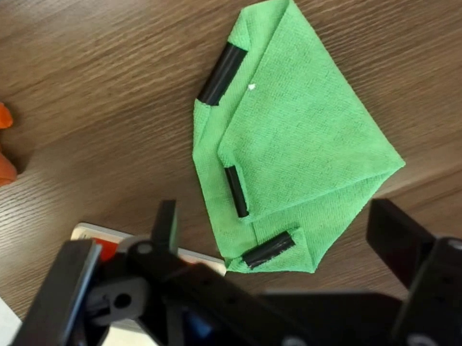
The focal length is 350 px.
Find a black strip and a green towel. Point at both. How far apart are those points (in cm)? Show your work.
Black strip: pixel (233, 54), depth ≈ 27.2 cm
Green towel: pixel (288, 129), depth ≈ 29.2 cm
Difference in the image plane ≈ 7.2 cm
Depth difference = 29.2 − 27.2 = 2.0 cm
Distance = √(difference in the image plane² + depth difference²) = √(7.2² + 2.0²) = 7.5 cm
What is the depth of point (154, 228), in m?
0.129
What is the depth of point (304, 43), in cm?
27.1
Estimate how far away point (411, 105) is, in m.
0.304
